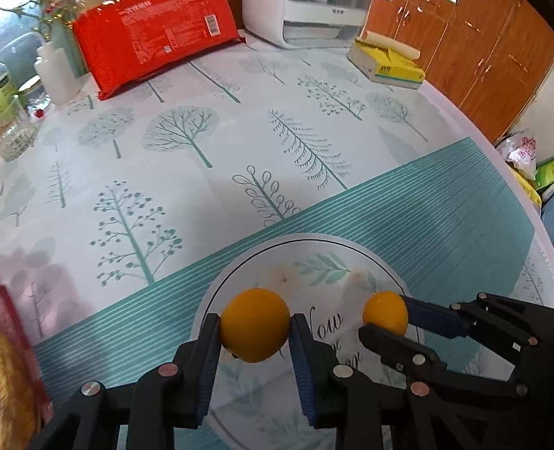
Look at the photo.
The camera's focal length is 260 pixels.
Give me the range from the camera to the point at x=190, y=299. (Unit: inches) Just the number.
7.4
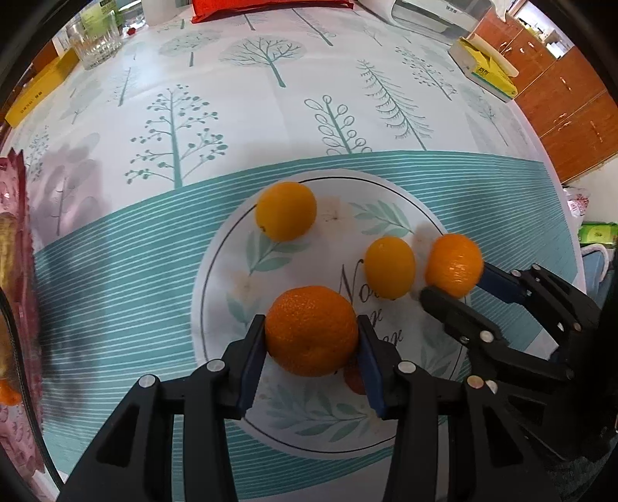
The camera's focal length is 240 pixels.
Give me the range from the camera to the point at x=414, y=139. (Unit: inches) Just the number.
7.2
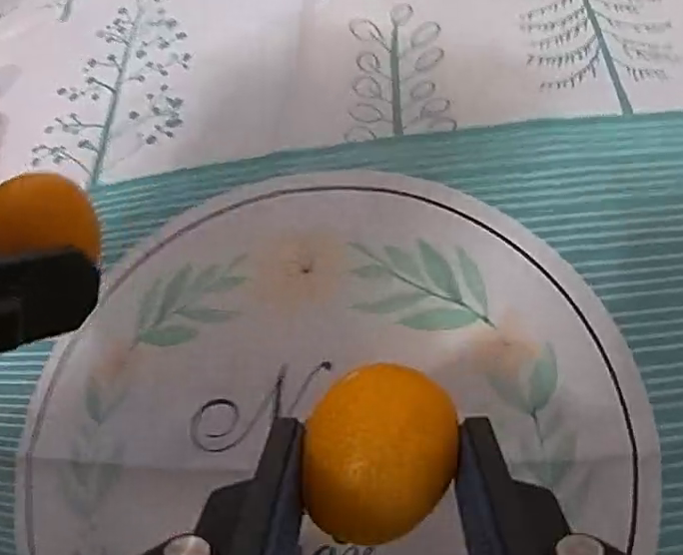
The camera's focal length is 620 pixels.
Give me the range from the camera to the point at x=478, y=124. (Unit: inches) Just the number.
7.8
